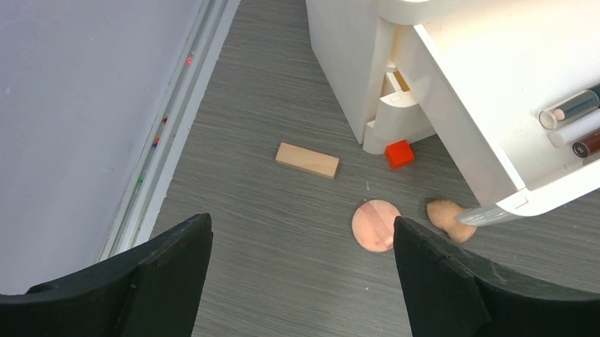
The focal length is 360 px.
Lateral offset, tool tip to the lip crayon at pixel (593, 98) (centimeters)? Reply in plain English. Laterally, the lip crayon at pixel (593, 98) lies away from the gripper tips by 21.1 centimeters to the right.
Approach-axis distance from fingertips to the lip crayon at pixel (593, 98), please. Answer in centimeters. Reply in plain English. In the gripper's forward direction, the gap from the tips to the lip crayon at pixel (593, 98) measures 12.9 centimeters.
